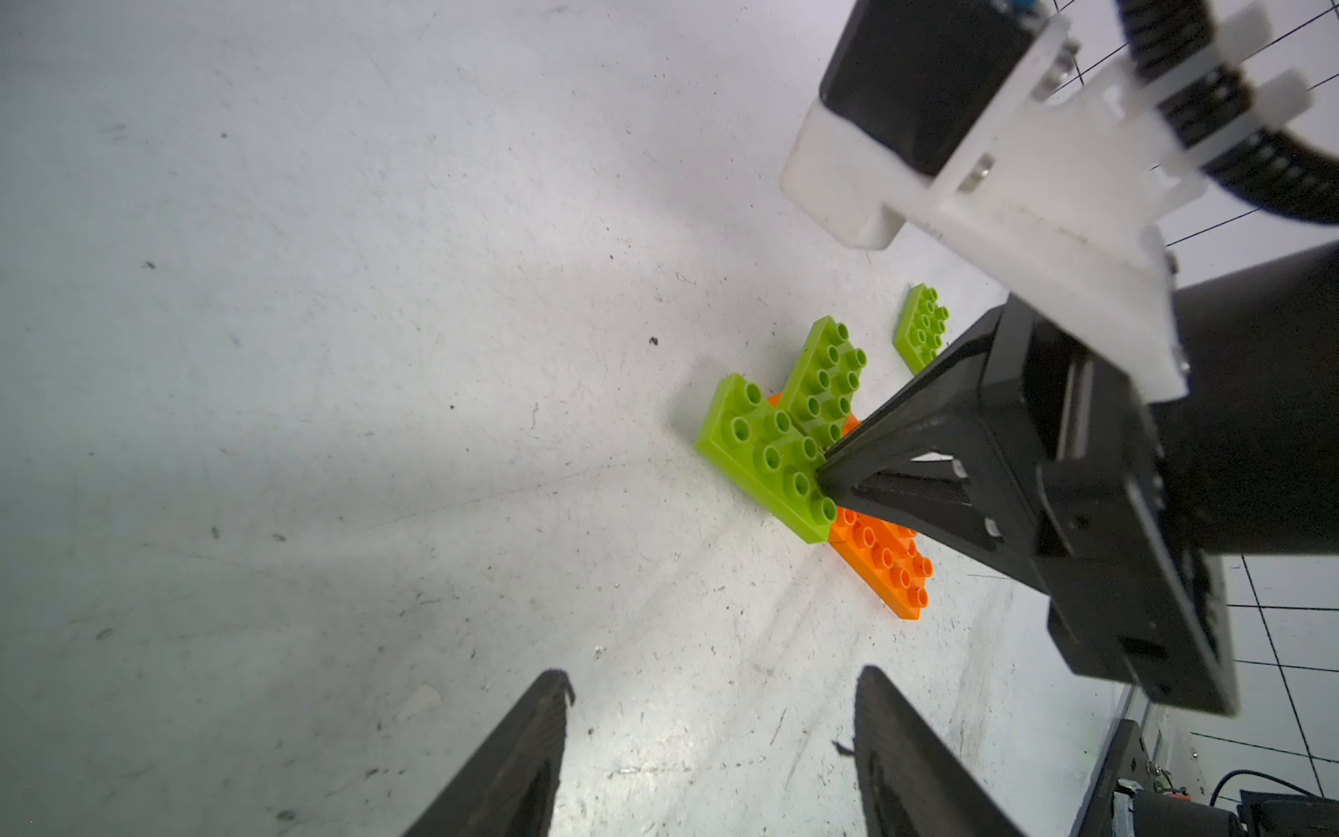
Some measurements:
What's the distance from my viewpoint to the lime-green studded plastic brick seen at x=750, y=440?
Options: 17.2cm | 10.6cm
17.2cm
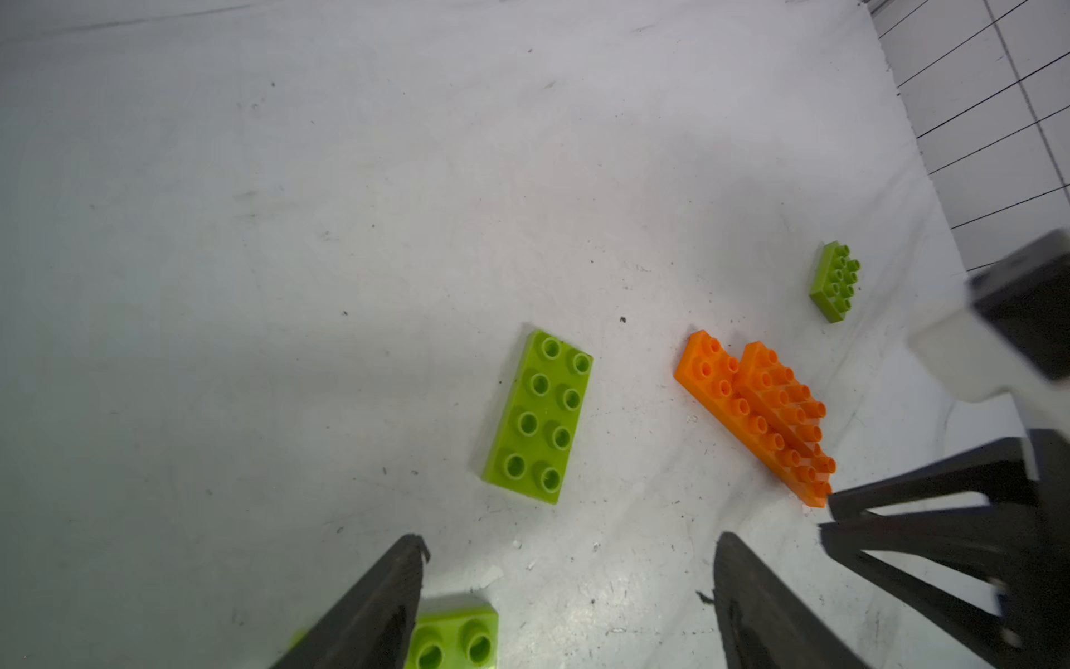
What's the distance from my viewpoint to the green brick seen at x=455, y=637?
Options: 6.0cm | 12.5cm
12.5cm
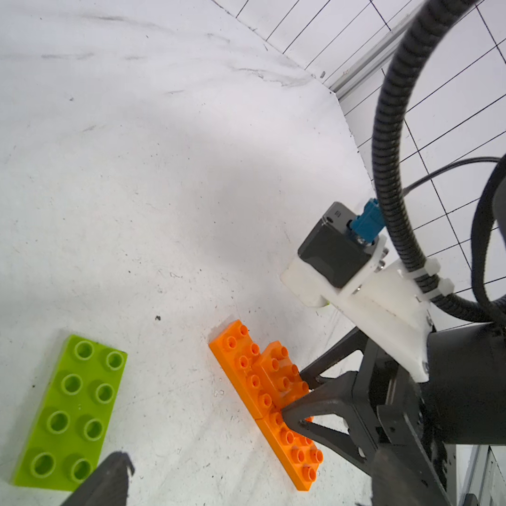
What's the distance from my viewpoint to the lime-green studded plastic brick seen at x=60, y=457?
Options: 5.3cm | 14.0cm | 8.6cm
14.0cm
